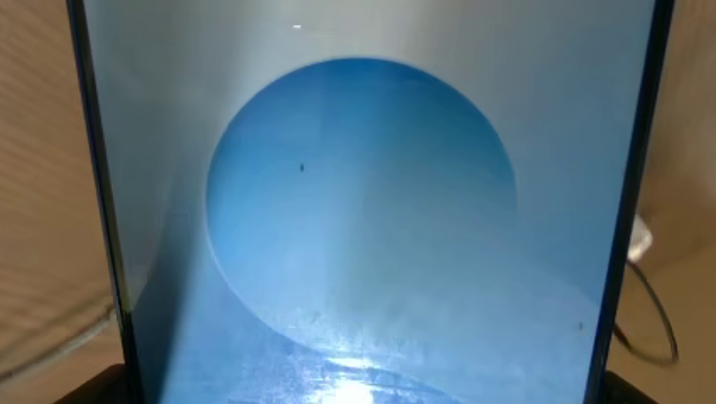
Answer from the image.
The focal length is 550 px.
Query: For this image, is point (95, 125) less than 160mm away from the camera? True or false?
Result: True
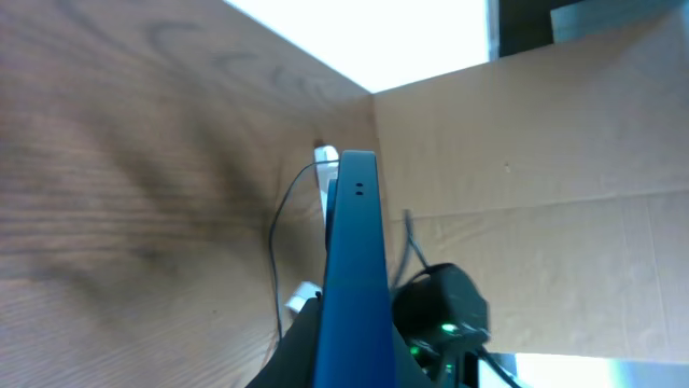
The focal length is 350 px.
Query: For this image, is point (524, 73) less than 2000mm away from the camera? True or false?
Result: True
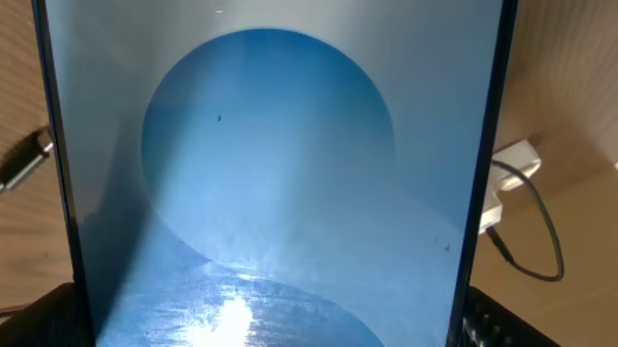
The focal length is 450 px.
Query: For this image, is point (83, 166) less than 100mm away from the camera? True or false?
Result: True
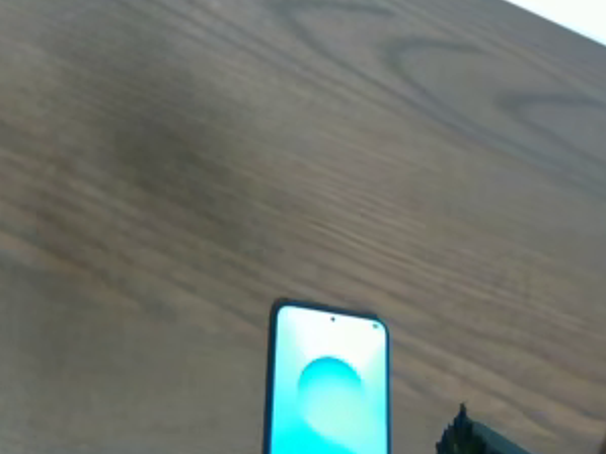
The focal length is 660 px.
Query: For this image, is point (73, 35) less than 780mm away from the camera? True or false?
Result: True
